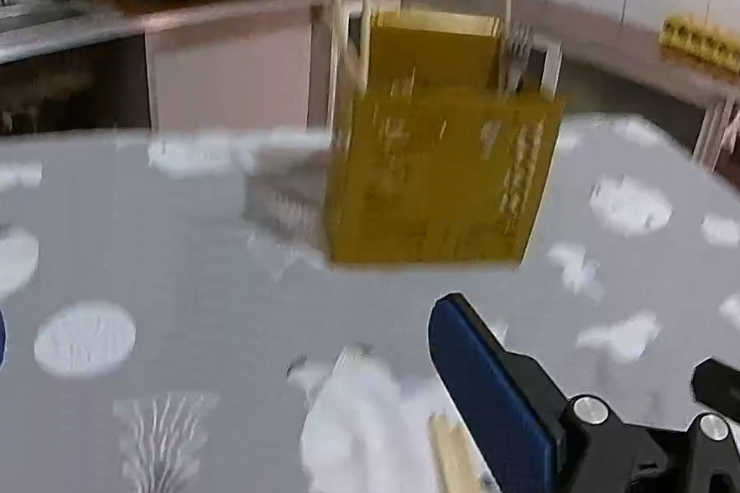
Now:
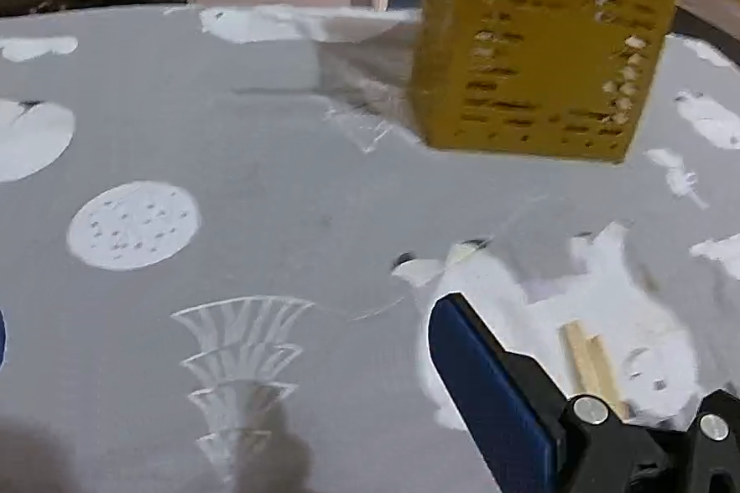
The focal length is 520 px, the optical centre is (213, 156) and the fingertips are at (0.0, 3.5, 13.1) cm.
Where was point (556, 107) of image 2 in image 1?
[449, 225]
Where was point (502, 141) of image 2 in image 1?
[399, 256]
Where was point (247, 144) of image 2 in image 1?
[178, 271]
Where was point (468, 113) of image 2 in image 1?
[366, 236]
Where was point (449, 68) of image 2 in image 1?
[345, 203]
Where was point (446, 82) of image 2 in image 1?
[346, 213]
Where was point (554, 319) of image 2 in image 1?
[424, 412]
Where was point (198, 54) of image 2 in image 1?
[143, 188]
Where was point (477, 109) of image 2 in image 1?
[375, 232]
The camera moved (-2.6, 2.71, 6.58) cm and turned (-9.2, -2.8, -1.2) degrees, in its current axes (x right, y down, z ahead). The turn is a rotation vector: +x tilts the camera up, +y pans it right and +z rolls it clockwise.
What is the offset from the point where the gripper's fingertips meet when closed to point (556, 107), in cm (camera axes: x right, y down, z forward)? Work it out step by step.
Match in image 1: (449, 225)
Lens distortion: too large to triangulate
Depth by eye ≈ 25.6 cm
Right of the camera ≈ 20.2 cm
Down from the camera ≈ -2.9 cm
Offset = (right, down, depth) - fingertips = (20.2, -2.9, 25.6) - (0.0, 3.5, 13.1) = (20.2, -6.4, 12.5) cm
Between the fingers? no
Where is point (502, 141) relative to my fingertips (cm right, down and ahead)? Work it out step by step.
Match in image 1: (399, 256)
Lens distortion: too large to triangulate
Depth by eye ≈ 27.5 cm
Right of the camera ≈ 17.2 cm
Down from the camera ≈ -0.9 cm
Offset = (right, down, depth) - fingertips = (17.2, -0.9, 27.5) - (0.0, 3.5, 13.1) = (17.2, -4.4, 14.4) cm
Between the fingers? no
